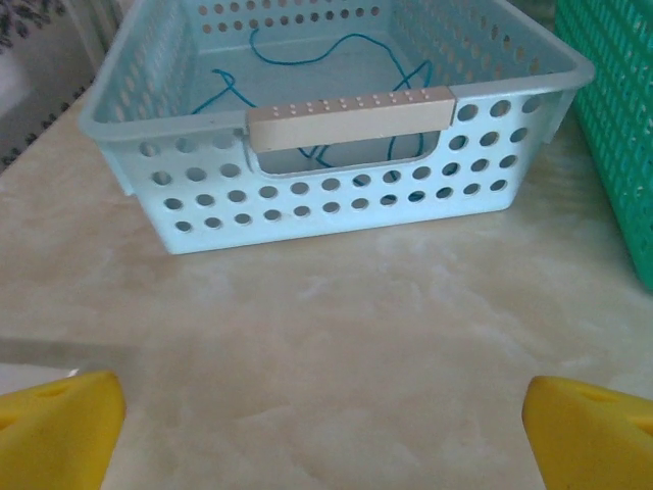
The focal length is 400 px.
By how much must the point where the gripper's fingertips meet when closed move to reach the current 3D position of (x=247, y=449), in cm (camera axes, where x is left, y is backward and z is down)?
(2.8, -5.4, 4.0)

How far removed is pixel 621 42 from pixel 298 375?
228 millimetres

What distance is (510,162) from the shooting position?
197 mm

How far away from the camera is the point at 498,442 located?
145 mm

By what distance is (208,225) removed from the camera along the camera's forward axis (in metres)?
0.196

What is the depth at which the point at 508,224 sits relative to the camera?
0.218m

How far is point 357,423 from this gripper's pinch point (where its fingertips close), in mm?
68

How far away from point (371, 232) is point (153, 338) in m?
0.121

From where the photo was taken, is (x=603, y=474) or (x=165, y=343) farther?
(x=165, y=343)

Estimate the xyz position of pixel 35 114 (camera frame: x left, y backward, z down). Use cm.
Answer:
(27.0, -37.6, -12.6)

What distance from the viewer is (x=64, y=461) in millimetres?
75

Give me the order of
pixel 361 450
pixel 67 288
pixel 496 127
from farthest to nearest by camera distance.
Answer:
pixel 67 288, pixel 496 127, pixel 361 450

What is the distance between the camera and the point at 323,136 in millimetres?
155

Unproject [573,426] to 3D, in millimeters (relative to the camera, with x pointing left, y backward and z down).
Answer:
(-50, -78, 35)

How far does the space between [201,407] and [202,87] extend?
264 millimetres

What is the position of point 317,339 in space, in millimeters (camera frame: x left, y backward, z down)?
(1, -177, 40)

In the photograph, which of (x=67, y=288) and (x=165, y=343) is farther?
(x=67, y=288)

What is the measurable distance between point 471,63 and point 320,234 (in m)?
0.149

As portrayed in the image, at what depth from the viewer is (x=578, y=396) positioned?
0.079 m

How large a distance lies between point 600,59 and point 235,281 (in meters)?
0.241

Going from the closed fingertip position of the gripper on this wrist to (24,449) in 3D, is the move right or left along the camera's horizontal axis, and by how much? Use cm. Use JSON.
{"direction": "left", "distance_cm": 4.9}

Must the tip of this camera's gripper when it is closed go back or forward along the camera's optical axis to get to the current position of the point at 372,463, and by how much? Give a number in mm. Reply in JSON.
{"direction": "forward", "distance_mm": 49}

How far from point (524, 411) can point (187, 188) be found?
147 mm

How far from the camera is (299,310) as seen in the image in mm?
188

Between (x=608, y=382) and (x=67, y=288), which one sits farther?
(x=67, y=288)

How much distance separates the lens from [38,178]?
27.1 centimetres

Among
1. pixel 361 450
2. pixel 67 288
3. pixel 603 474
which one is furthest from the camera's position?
pixel 67 288
